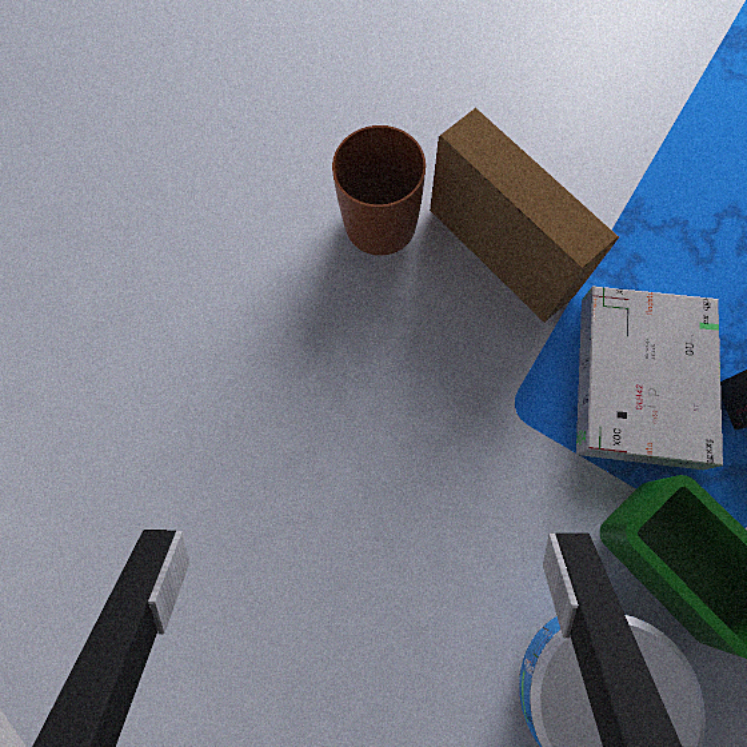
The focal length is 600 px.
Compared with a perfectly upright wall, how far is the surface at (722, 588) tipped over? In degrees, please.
Around 90 deg
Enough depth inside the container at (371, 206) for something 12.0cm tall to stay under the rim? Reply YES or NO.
NO
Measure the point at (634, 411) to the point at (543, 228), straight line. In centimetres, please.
Around 11.8cm
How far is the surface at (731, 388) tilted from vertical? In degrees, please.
Around 0 deg
